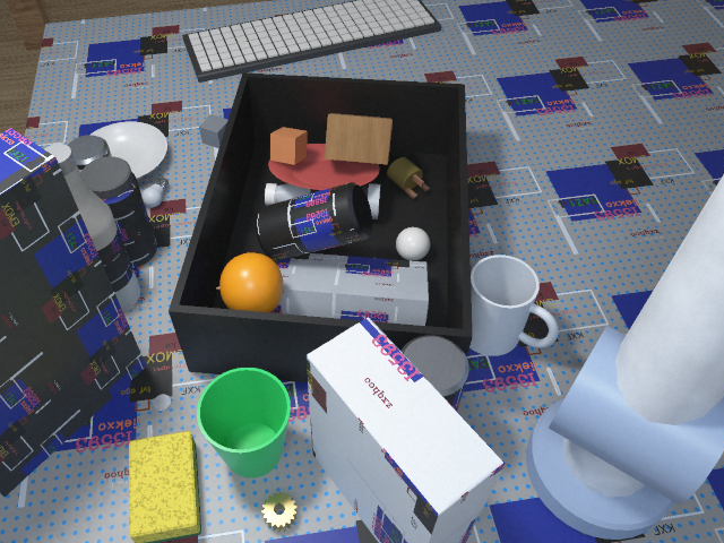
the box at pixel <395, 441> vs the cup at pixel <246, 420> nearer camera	The box.
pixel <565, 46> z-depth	116.8 centimetres.
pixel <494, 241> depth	88.8 centimetres.
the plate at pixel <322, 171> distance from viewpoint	89.7 centimetres.
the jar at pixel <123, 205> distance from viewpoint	75.6 centimetres.
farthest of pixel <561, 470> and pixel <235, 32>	Pixel <235, 32>.
